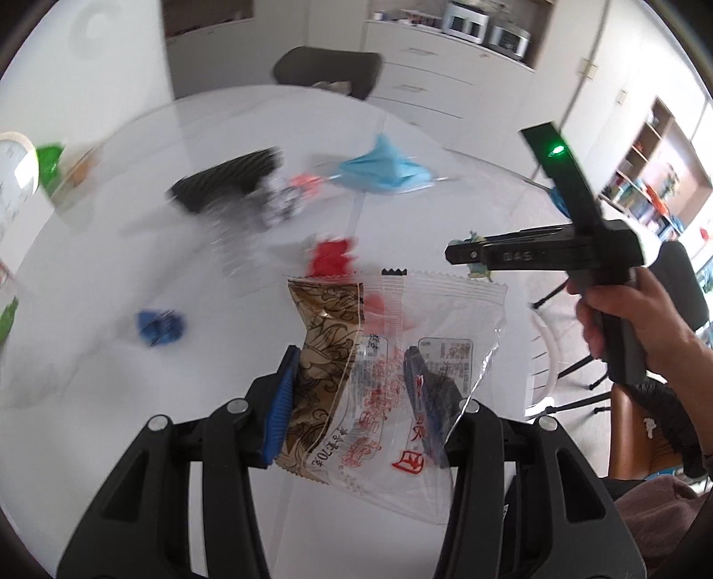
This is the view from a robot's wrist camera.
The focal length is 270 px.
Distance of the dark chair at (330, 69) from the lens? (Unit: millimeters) That's 758 mm.
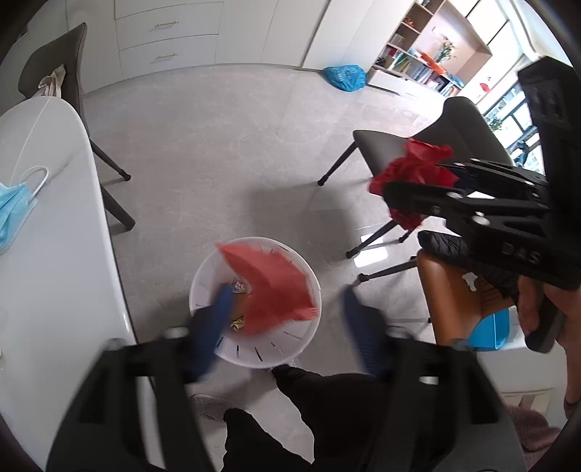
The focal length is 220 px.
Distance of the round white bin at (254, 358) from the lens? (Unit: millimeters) That's 389 mm.
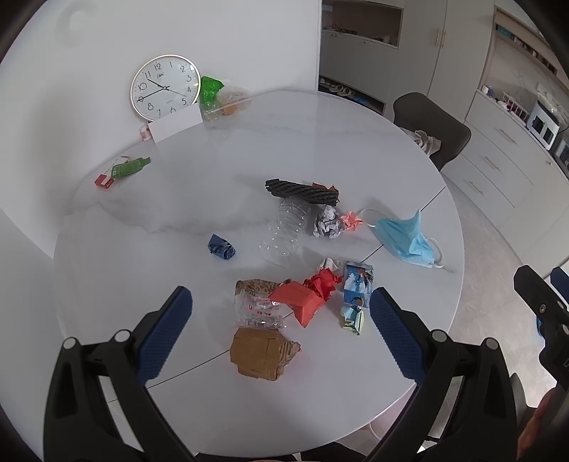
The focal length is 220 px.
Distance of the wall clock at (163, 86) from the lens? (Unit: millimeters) That's 536 mm.
